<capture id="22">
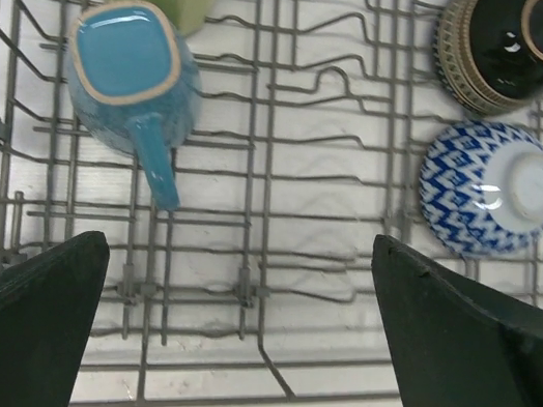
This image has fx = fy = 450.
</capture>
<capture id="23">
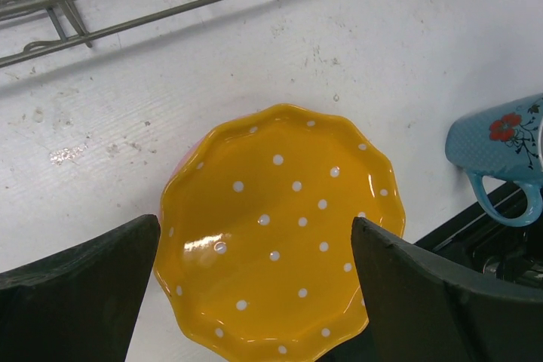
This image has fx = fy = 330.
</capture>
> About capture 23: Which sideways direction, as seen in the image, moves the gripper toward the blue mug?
right
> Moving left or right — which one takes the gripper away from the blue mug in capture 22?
right
